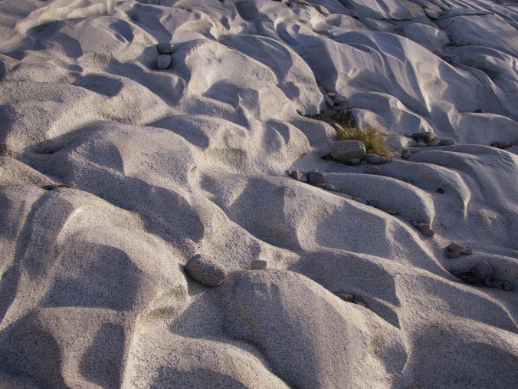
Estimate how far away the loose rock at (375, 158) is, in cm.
488.7
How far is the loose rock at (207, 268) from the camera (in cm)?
285.2
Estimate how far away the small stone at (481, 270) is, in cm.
360.9
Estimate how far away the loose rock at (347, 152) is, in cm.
488.3
